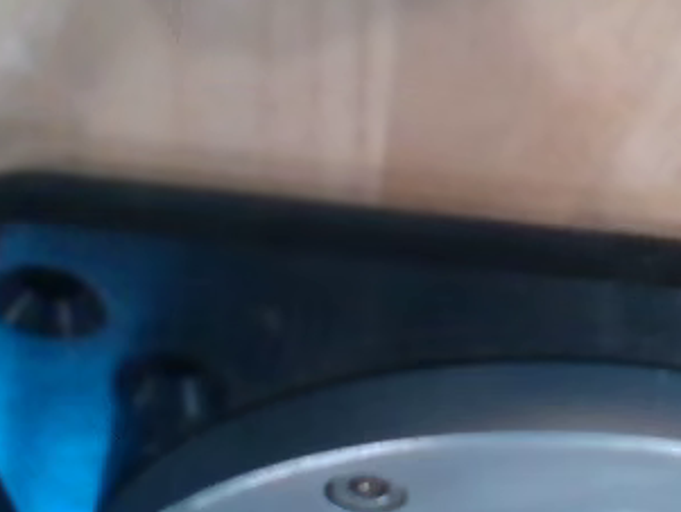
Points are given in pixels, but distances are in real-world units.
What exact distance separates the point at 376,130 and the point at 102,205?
0.090 feet

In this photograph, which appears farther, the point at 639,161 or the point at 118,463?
the point at 118,463

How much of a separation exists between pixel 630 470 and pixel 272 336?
1.50 inches

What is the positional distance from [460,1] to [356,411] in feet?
0.148

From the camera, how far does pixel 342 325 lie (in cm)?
13.6

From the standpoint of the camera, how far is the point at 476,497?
0.142m

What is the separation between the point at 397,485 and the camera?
143 mm

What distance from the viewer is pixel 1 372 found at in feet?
0.482

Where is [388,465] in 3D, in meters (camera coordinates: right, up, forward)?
(0.005, -0.021, 0.140)

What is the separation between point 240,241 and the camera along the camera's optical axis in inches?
5.08

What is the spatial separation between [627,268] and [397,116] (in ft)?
0.089

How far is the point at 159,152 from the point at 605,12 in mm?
44

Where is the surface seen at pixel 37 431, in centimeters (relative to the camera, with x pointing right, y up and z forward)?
(-3.3, -1.9, 15.5)

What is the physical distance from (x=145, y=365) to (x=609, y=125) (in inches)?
2.16

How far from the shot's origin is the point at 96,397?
149mm

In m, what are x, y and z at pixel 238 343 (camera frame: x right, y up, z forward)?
(-0.010, -0.009, 0.140)

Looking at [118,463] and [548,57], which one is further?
[118,463]

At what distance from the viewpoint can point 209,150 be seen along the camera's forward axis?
12.8cm

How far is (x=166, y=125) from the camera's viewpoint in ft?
0.412

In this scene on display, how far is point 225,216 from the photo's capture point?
0.428 ft
